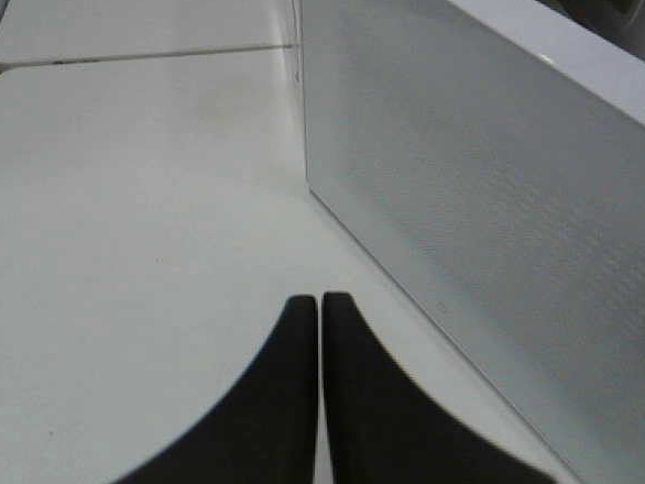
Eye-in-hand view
Measured in 3D, the distance from pixel column 94, row 213 to pixel column 204, row 150 is 12.1 cm.
Given pixel column 204, row 150 and the door at column 499, row 202, the farther one from the lens is pixel column 204, row 150.
The depth offset of pixel column 537, row 428 relative to pixel column 492, row 141 is 10.5 cm.
In camera coordinates, pixel column 309, row 284 has a depth of 44.7 cm.
In terms of distance to the camera, between pixel column 260, row 333 and pixel column 624, row 232 the larger belongs to pixel column 260, row 333.
The camera sees pixel column 94, row 213 at a depth of 49.8 cm.
